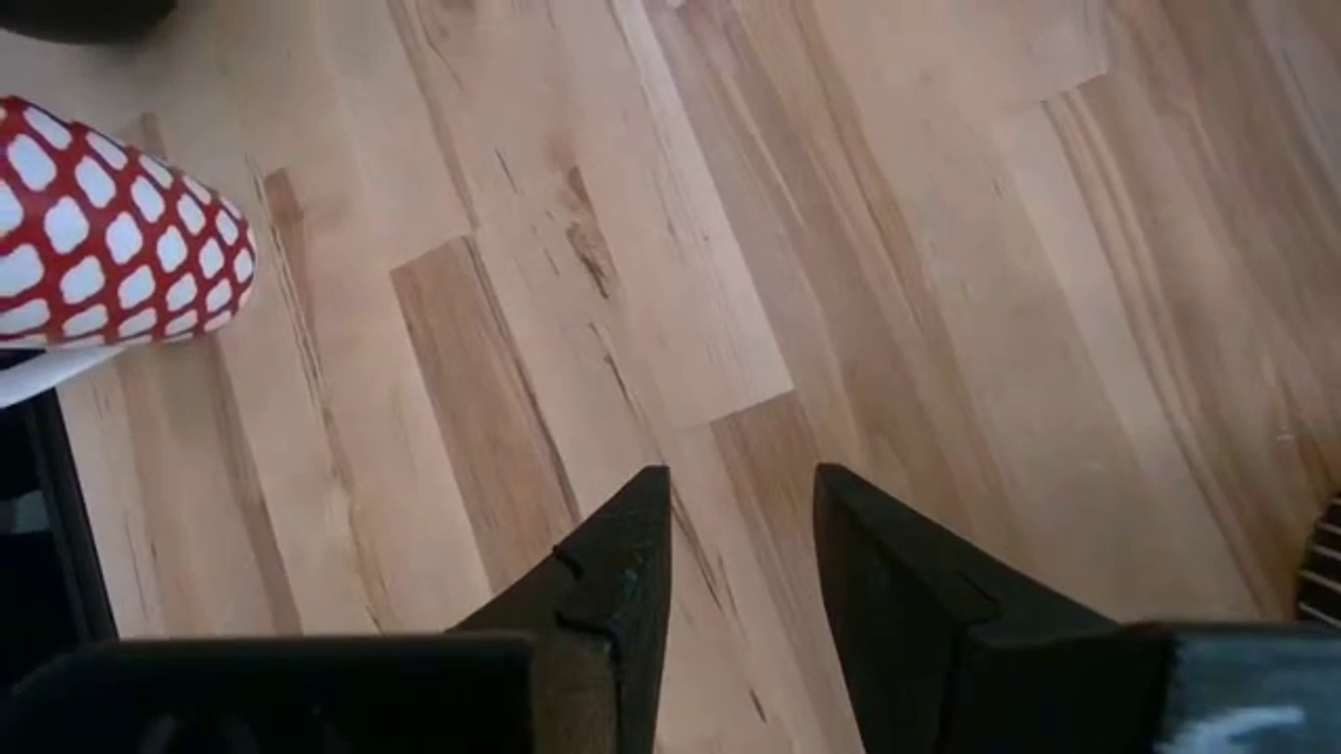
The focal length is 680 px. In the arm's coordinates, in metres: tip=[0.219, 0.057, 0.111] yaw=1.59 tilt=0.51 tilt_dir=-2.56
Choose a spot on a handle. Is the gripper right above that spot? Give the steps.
Handle: at (30, 378)
Where the gripper would land: (824, 459)
Gap right in the picture ≈ -0.283 m
Gap up in the picture ≈ 0.028 m
Picture right, in the arm's axes = (cos(yaw), sin(yaw)) = (cos(1.59), sin(1.59)) = (-0.019, 1.000)
Picture up, in the arm's axes = (-sin(yaw), cos(yaw)) = (-1.000, -0.019)
Move = gap right * picture right + gap up * picture up = -0.283 * (-0.019, 1.000) + 0.028 * (-1.000, -0.019) = (-0.023, -0.284) m
Target = tip + move = (0.219, 0.057) + (-0.023, -0.284) = (0.196, -0.227) m
Length of the move = sqrt((-0.023)^2 + (-0.284)^2) = 0.285 m
Lined up (within 0.02 m)? 0.285 >= 0.02, so no
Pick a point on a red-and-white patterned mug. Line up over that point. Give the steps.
Red-and-white patterned mug: at (128, 244)
Where the gripper would land: (824, 459)
Gap right in the picture ≈ -0.223 m
Gap up in the picture ≈ 0.072 m
Picture right, in the arm's axes = (cos(yaw), sin(yaw)) = (cos(1.59), sin(1.59)) = (-0.019, 1.000)
Picture up, in the arm's axes = (-sin(yaw), cos(yaw)) = (-1.000, -0.019)
Move = gap right * picture right + gap up * picture up = -0.223 * (-0.019, 1.000) + 0.072 * (-1.000, -0.019) = (-0.068, -0.224) m
Target = tip + move = (0.219, 0.057) + (-0.068, -0.224) = (0.151, -0.167) m
Length of the move = sqrt((-0.068)^2 + (-0.224)^2) = 0.234 m
Lined up before the move (within 0.02 m)? 0.234 >= 0.02, so no
